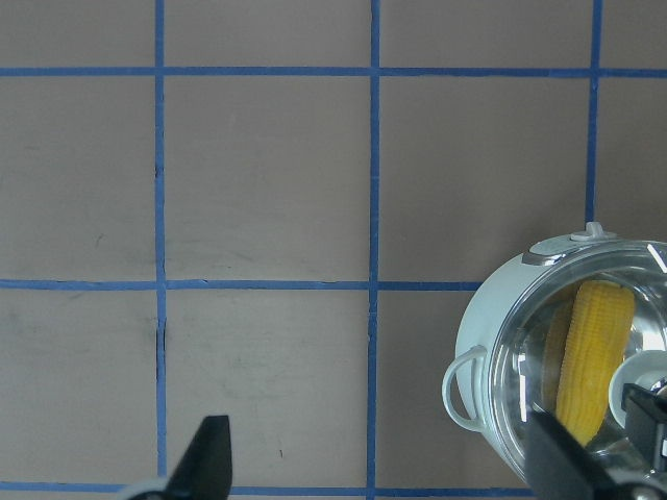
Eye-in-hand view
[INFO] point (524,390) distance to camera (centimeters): 50.2
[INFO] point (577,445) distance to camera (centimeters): 12.3
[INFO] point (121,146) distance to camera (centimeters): 54.1
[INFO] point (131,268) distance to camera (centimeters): 54.6
